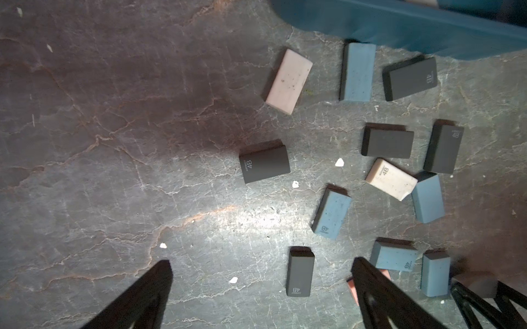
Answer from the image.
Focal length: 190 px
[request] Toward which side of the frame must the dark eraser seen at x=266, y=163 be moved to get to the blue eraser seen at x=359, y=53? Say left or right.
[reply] right
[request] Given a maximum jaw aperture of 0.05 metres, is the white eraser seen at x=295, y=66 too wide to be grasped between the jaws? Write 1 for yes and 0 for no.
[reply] 0
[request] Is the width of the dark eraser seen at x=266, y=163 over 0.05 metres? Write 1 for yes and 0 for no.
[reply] 0
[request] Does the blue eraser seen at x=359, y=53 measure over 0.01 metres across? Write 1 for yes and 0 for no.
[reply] 1
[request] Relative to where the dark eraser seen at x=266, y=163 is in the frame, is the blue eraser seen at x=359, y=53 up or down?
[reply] up
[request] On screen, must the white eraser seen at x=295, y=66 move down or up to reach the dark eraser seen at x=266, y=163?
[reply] down
